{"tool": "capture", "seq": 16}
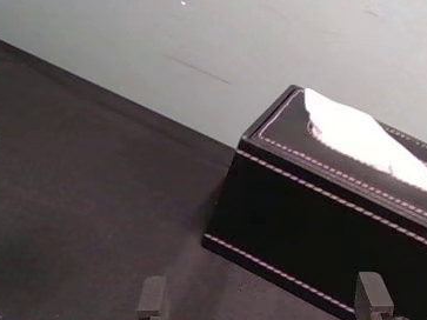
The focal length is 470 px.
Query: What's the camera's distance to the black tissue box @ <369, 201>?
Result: 10.6 in
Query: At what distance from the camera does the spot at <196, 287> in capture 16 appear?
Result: 12.0 in
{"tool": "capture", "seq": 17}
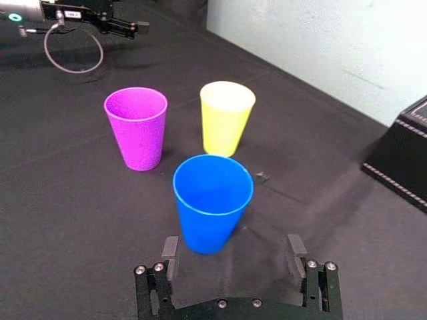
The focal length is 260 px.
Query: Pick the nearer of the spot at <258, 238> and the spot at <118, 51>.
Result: the spot at <258, 238>
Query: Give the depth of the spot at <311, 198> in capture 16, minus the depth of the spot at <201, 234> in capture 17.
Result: 2.7 in
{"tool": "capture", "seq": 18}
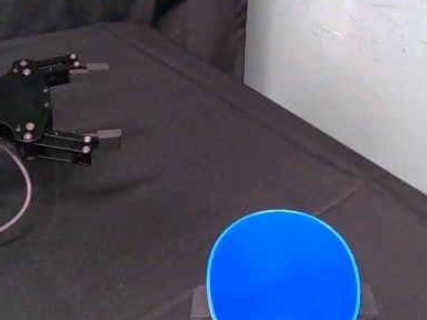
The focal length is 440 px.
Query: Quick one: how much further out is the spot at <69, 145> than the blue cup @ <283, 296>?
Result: 5.9 in
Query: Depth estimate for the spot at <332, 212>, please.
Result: 16.4 in
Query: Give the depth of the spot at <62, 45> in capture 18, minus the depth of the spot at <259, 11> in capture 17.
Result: -5.4 in
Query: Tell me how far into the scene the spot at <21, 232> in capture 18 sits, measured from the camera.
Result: 15.5 in
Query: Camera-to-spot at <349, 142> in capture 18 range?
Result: 34.3 in
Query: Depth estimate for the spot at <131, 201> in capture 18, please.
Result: 16.8 in
